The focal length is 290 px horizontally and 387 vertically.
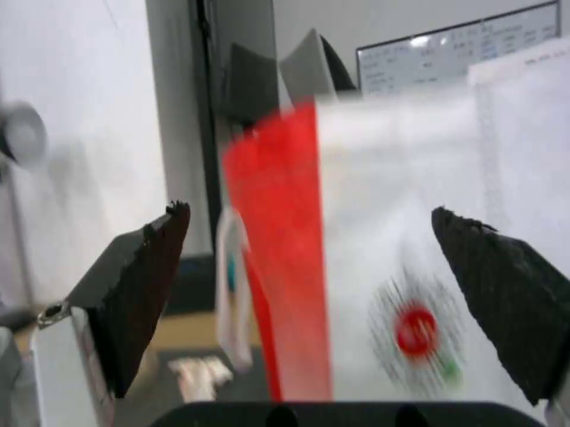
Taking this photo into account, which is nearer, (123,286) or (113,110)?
(123,286)

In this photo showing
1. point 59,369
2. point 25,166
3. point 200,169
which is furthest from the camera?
point 200,169

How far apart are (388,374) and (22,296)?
4.075ft

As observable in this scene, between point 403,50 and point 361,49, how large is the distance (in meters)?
0.352

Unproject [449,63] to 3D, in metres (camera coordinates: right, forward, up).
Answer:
(1.374, 2.431, 0.953)

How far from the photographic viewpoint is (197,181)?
1.078m

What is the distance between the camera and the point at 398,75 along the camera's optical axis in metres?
2.500

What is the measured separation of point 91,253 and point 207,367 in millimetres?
664

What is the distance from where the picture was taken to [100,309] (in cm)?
7.2

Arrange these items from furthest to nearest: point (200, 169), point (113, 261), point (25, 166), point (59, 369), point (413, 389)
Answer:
point (200, 169)
point (25, 166)
point (413, 389)
point (113, 261)
point (59, 369)

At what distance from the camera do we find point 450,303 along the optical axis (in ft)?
0.486

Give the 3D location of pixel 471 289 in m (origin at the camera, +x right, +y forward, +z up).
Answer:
(0.063, 0.097, -0.019)

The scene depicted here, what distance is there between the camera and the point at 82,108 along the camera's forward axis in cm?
85.9

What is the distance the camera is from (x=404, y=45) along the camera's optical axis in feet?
8.048

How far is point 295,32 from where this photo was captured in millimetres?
2657

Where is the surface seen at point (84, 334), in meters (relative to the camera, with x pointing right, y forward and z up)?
(-0.048, 0.068, -0.022)

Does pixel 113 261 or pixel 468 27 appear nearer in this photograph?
pixel 113 261

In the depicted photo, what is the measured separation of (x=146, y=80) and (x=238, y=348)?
74.9cm

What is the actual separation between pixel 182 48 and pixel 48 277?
28.51 inches

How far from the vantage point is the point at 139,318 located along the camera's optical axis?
0.286 ft

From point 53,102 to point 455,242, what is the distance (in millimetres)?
1113

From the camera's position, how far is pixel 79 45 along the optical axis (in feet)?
2.736
